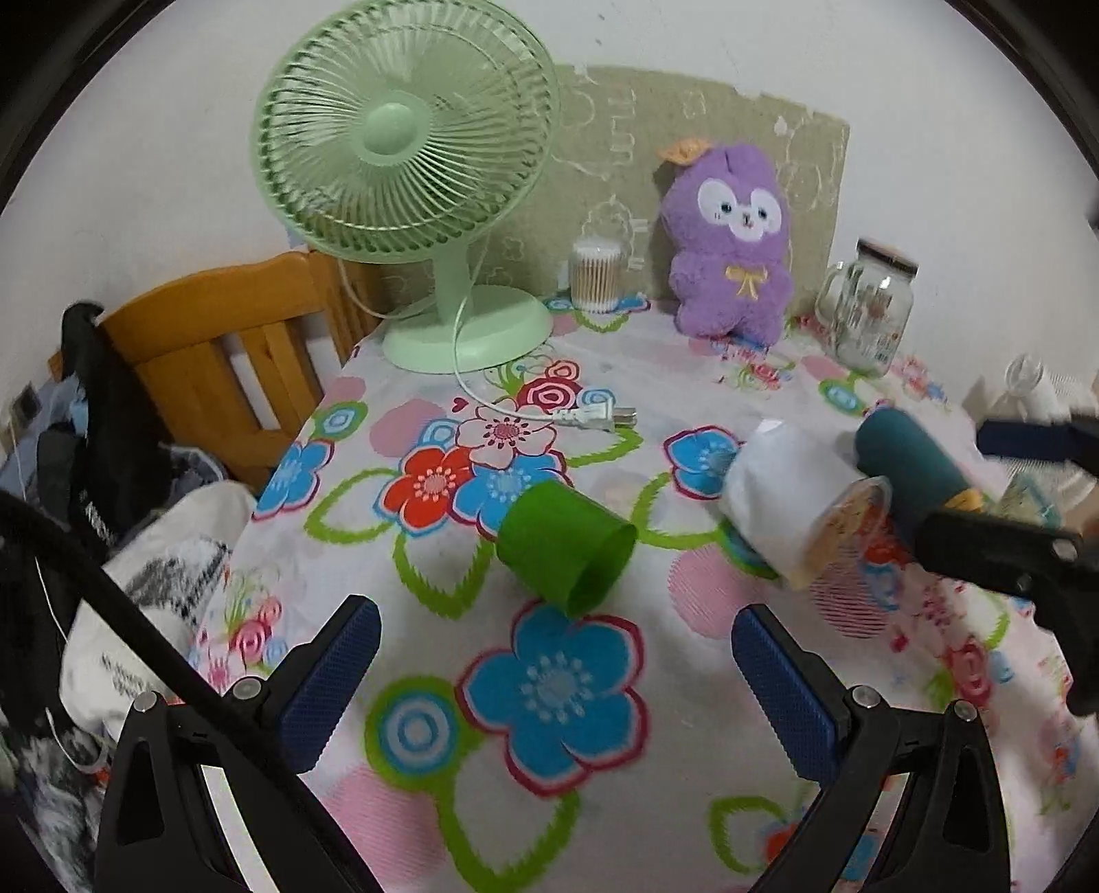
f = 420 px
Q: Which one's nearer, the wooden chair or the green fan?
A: green fan
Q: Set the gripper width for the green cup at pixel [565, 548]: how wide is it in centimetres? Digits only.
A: 4.9
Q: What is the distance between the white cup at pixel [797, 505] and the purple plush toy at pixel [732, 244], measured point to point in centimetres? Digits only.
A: 29.2
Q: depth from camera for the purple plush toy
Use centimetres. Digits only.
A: 33.4
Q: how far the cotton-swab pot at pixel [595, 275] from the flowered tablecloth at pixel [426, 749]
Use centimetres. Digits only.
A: 43.6
